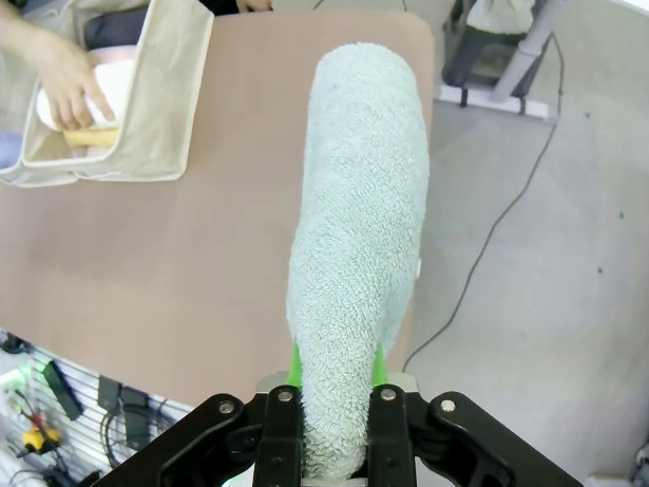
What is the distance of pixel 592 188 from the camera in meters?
1.204

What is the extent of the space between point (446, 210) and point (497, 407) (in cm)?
77.1

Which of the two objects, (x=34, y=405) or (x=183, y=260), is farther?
(x=34, y=405)

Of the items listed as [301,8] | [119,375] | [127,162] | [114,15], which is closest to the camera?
[127,162]

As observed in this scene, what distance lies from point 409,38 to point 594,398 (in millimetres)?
1509

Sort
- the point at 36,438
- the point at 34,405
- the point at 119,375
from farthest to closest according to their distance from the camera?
1. the point at 34,405
2. the point at 36,438
3. the point at 119,375

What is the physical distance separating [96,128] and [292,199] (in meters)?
0.307

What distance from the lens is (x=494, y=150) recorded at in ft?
4.207

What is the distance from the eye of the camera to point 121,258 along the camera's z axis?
0.538 meters

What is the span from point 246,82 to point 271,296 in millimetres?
298

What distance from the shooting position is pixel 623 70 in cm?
116.3

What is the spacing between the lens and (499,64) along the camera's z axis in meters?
1.113

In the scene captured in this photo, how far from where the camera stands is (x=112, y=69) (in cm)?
43.0

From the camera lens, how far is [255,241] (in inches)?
19.55

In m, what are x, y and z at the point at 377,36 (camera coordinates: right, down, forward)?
(0.071, -0.284, 0.470)

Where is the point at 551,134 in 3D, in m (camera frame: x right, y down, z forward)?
(0.858, -0.416, 1.238)

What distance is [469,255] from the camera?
1.297 metres

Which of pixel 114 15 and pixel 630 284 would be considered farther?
pixel 630 284

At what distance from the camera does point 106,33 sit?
46.5 cm

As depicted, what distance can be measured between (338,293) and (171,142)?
1.437ft

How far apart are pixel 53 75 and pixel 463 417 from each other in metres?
0.581

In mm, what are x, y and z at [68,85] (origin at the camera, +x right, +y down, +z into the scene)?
(-348, -216, 406)

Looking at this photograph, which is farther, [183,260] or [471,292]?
[471,292]
